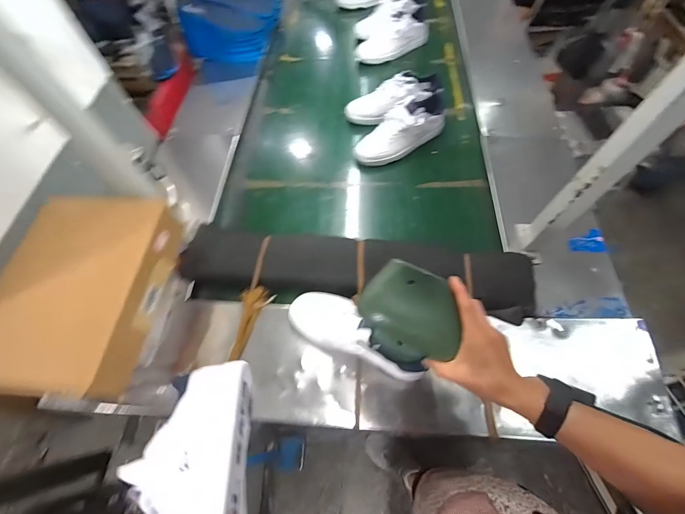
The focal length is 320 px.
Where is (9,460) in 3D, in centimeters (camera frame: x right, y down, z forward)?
(-129.4, 79.1, 125.8)

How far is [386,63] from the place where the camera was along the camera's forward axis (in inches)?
48.73

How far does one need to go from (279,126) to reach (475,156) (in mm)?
625

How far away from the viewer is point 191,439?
42.8 centimetres

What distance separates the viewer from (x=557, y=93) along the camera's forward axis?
2.01 m

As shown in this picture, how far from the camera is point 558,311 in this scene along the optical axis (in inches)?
28.33

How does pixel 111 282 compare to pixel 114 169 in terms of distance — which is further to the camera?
pixel 111 282

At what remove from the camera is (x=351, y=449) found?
122.8 cm

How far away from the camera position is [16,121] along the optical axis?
60.7 centimetres

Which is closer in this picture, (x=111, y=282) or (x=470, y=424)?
(x=470, y=424)

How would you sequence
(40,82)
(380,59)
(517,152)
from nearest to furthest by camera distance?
1. (40,82)
2. (517,152)
3. (380,59)

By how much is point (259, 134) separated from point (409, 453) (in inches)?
45.34

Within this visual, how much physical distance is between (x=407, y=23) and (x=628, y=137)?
0.97m

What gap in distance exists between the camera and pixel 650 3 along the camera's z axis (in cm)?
119.0

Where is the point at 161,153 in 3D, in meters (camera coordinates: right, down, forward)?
(-0.584, -0.333, 1.035)

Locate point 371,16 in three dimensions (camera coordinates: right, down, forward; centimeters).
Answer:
(11.1, -91.0, 121.1)

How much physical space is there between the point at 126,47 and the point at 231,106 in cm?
35.0

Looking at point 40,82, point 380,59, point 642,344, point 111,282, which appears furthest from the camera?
point 380,59

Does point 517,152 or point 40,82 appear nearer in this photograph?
point 40,82

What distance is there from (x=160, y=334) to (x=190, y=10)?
3.557 feet

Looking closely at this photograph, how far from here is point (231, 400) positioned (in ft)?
1.50

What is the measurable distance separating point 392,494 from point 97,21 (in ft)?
6.27

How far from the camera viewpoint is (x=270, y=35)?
1.25m
